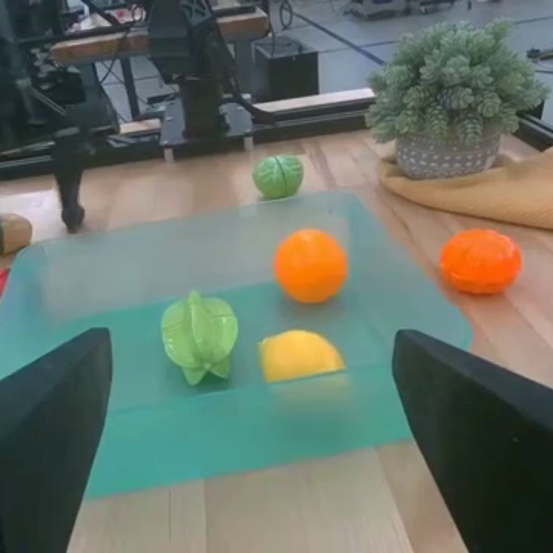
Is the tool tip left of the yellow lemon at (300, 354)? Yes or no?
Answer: yes
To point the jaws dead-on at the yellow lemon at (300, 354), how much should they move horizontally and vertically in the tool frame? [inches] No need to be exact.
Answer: 2 inches to the right, 4 inches down
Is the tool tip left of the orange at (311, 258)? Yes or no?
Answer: yes
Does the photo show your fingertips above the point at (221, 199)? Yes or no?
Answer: no
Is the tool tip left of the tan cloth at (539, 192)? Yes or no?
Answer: yes
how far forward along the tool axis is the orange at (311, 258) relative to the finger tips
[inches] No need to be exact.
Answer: 9 inches
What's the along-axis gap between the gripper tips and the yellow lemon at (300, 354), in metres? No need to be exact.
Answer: 0.16 metres
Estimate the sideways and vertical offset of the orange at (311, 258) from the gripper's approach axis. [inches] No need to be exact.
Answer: 2 inches to the right, 2 inches down
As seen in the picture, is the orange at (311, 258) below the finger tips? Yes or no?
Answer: no
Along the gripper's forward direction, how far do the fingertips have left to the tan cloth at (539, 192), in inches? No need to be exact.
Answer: 13 inches
